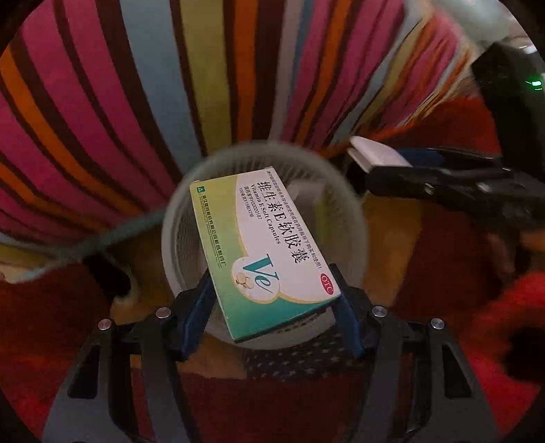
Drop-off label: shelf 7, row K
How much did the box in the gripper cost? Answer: Can't tell from the photo.
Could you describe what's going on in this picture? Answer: A dark gripper is holding up a small printed carton in front of a pale round dish. Behind it are a colourful striped cloth and some dark reddish fabric, all out of focus. Another dark mechanical part with white lettering reaches in from the right.
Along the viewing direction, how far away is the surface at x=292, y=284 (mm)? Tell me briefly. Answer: Looks like 91mm.
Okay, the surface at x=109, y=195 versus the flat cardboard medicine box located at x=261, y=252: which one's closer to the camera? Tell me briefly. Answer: The flat cardboard medicine box located at x=261, y=252 is the nearer one.
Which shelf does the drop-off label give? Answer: Shelf 7
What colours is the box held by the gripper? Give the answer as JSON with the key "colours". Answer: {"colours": ["green", "white"]}
